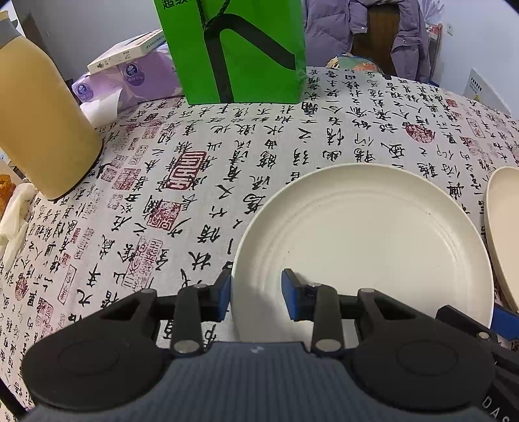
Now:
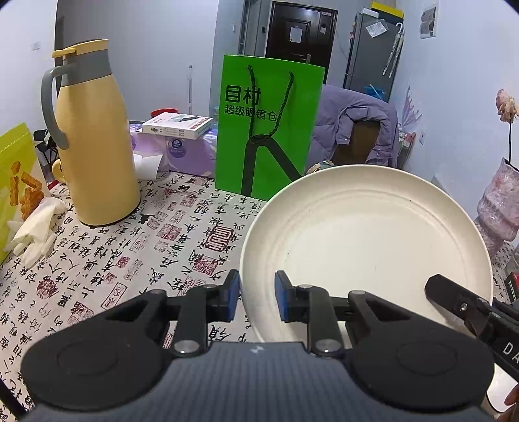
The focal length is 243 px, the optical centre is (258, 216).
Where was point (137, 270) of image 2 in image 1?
[87, 243]
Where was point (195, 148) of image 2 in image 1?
[151, 66]
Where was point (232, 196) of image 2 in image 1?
[209, 109]
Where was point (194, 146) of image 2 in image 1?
[149, 64]
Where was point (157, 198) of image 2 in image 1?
[118, 139]
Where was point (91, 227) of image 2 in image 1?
[55, 201]
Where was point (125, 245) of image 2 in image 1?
[80, 213]
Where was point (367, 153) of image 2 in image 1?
[390, 42]
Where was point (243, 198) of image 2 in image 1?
[224, 107]
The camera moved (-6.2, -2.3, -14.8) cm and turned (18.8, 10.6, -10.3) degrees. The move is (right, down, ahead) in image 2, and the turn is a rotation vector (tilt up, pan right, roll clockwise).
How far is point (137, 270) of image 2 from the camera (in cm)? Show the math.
Match in image 1: (87, 243)
Lens distortion: too large to triangulate
Depth by eye: about 31.9 cm
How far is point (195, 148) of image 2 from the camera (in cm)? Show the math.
Match in image 1: (151, 66)
Lens distortion: too large to triangulate
Depth by eye: about 49.5 cm
